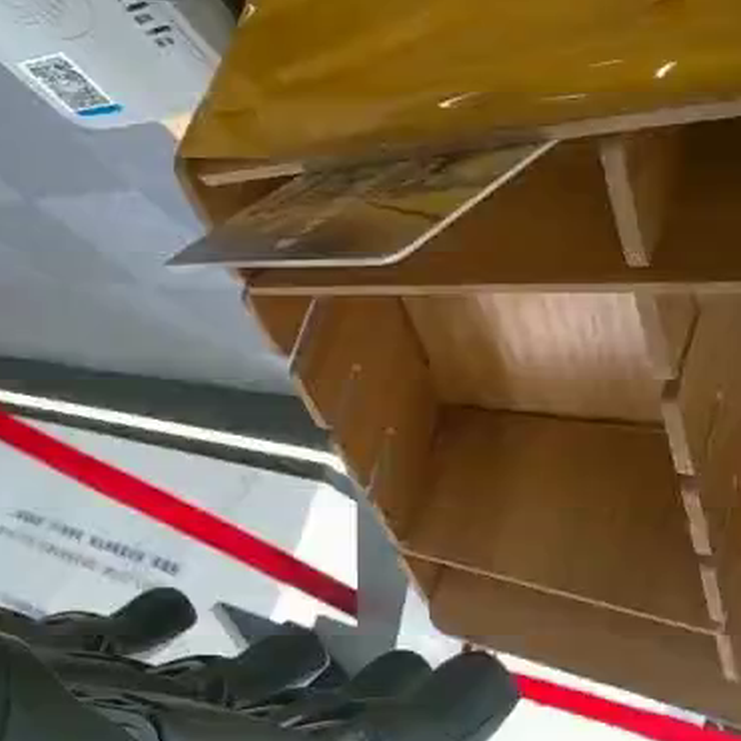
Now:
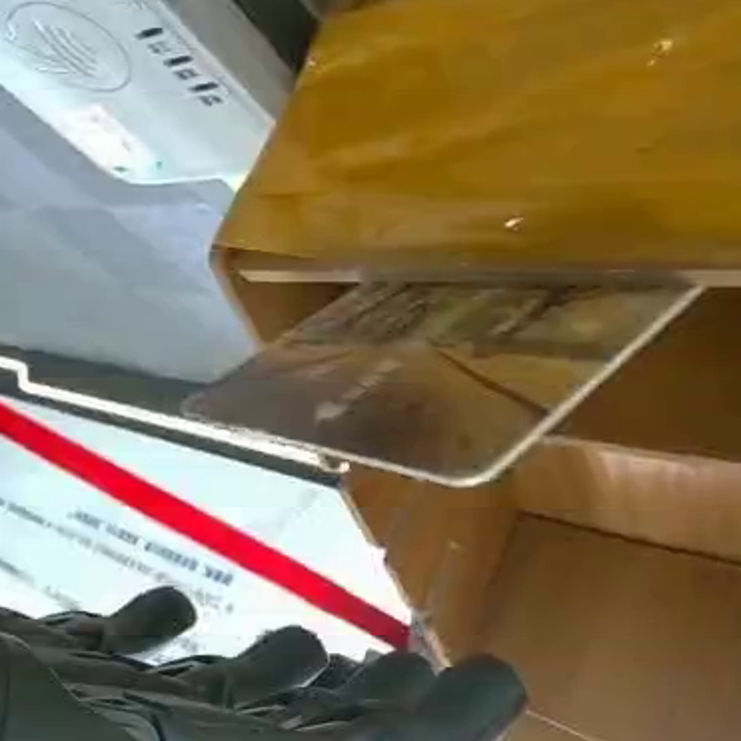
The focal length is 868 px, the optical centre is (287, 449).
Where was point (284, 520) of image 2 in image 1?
[234, 501]
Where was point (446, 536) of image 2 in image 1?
[384, 422]
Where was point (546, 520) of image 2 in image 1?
[466, 409]
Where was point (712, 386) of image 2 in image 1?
[573, 234]
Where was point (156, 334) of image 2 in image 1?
[90, 328]
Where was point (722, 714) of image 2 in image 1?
[614, 543]
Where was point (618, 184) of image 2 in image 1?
[491, 73]
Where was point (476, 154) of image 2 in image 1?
[386, 63]
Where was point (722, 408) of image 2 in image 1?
[581, 248]
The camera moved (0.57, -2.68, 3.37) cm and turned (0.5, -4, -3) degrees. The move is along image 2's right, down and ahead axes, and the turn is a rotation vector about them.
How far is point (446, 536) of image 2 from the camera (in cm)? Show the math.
Same point in image 1: (384, 422)
Lens distortion: small
Without the rotation = (384, 422) rotated by (-0.5, 4, 3) degrees = (447, 436)
Shift in y = 436 - 536 = -100 px
Pixels from centre = 436 - 449 = -13 px
Depth = (focal length * move down - pixels from centre * move ahead) / shift = (868 * (-2.68) - (-13) * 3.37) / (-100) = (-2326.24 - (-43.81)) / (-100) = -2282.43 / (-100) = 22.8 cm
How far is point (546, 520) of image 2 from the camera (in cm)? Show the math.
Same point in image 1: (466, 409)
Lens distortion: small
Without the rotation = (466, 409) rotated by (-0.5, 4, 3) degrees = (532, 427)
Shift in y = 427 - 520 = -93 px
Pixels from centre = 427 - 449 = -22 px
Depth = (focal length * move down - pixels from centre * move ahead) / shift = (868 * (-2.68) - (-22) * 3.37) / (-93) = (-2326.24 - (-74.14)) / (-93) = -2252.1 / (-93) = 24.2 cm
